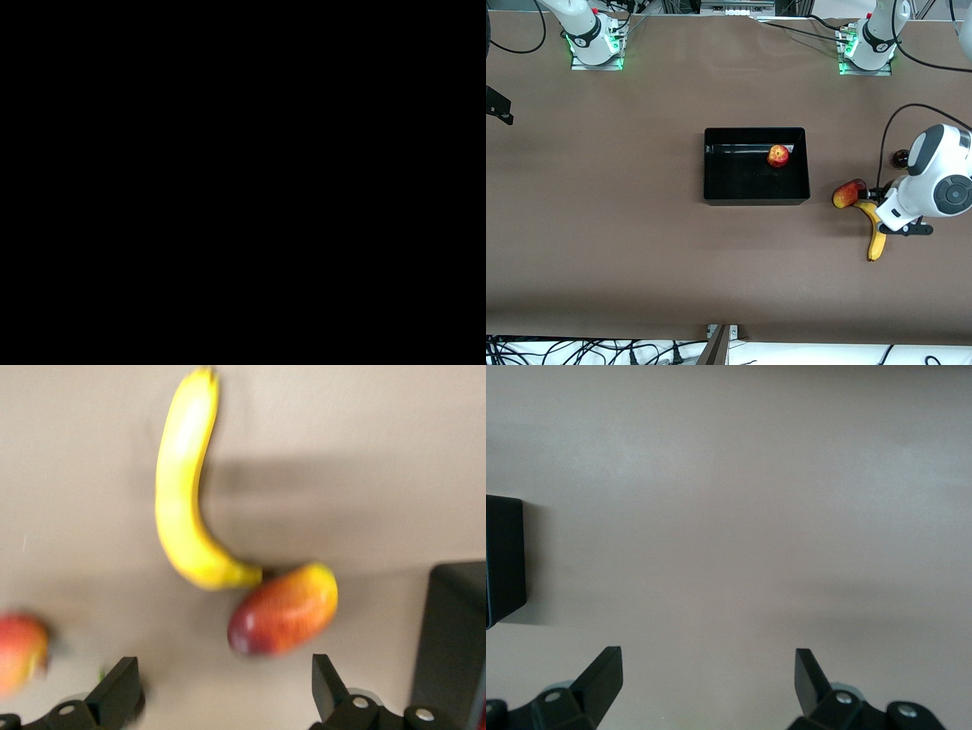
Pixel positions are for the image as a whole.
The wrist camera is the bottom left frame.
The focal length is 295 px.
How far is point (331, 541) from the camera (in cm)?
28.7
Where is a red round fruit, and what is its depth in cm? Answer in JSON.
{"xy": [19, 650], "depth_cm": 29.2}
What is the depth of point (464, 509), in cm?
27.2
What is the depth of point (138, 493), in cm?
27.6
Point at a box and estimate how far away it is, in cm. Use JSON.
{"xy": [456, 638], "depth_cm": 26.2}
